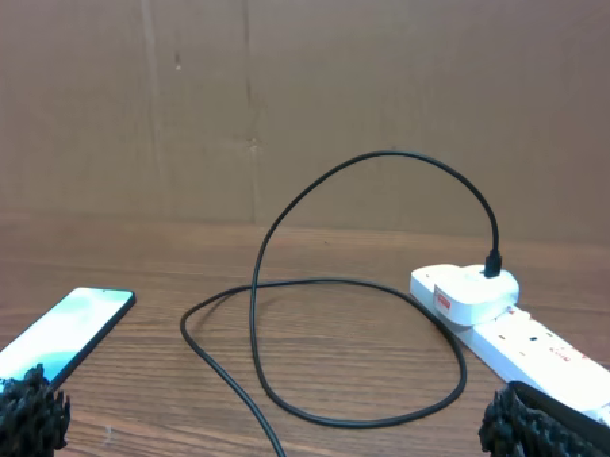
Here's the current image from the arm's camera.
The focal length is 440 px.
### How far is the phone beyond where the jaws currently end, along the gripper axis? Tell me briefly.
About 25.8 centimetres along the axis.

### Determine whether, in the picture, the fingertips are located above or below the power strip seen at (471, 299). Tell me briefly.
The fingertips appear below the power strip seen at (471, 299) in the picture.

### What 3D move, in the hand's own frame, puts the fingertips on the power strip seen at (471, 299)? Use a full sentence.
Move the gripper 15.4 centimetres to the right, 12.6 centimetres down and 24.5 centimetres forward.

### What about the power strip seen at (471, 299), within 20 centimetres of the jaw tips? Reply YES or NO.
NO

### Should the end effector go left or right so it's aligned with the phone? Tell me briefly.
Left, no doubt.

